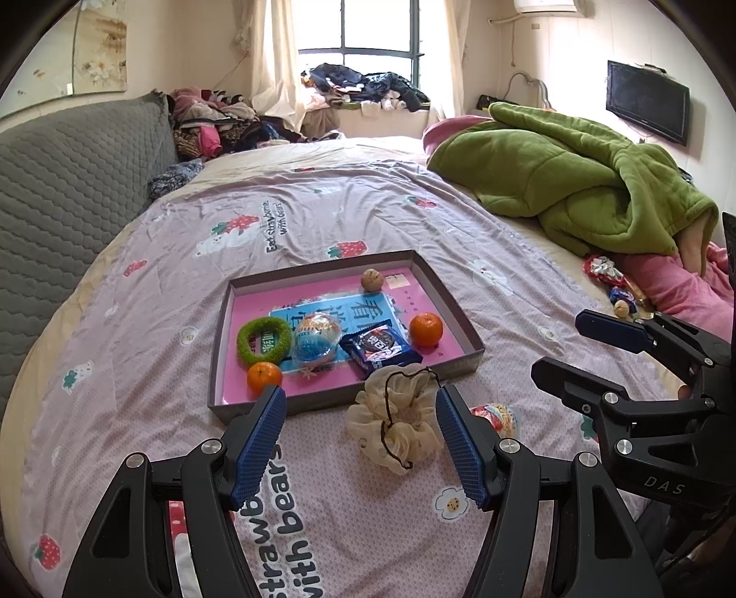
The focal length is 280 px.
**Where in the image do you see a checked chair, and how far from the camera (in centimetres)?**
not in view

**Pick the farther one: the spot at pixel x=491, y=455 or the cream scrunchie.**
cream scrunchie

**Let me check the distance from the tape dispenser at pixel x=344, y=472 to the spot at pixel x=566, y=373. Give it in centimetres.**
tape dispenser not visible

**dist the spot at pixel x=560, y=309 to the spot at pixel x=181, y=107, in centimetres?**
216

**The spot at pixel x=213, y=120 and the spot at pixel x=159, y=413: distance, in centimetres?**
191

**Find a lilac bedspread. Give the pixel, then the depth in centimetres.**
x=377, y=212, 61 cm

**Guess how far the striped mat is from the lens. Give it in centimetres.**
no striped mat visible

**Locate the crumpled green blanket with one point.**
x=574, y=183

